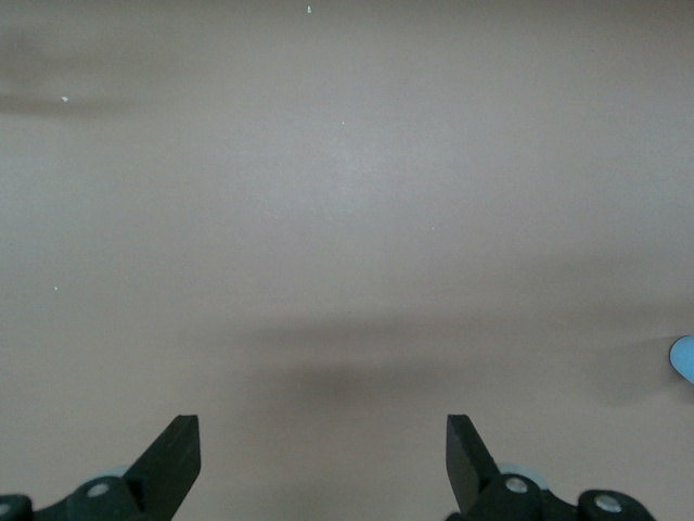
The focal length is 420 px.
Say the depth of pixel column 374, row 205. 21.0 inches
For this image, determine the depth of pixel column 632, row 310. 21.5 inches
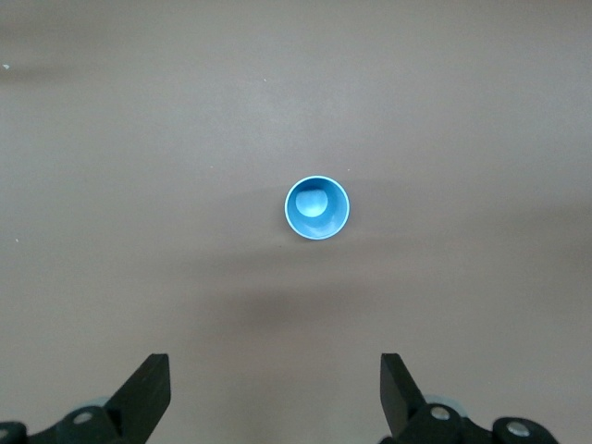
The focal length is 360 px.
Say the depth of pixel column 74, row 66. 19.2 inches
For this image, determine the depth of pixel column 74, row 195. 20.4 inches
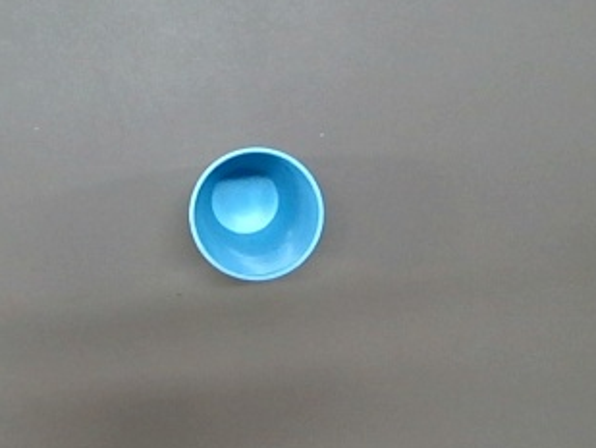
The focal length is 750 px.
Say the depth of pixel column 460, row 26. 21.3 inches
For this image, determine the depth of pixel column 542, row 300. 22.7 inches
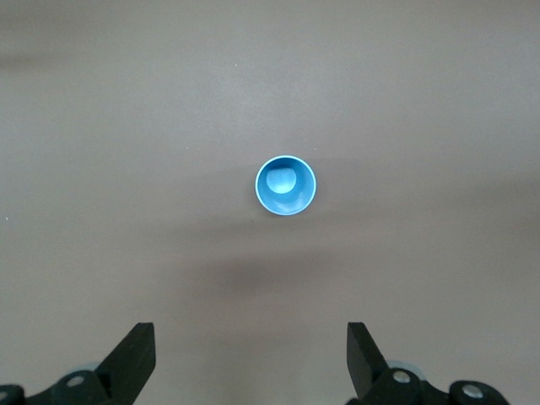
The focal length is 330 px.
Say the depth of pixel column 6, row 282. 21.0 inches
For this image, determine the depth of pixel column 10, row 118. 19.2 inches
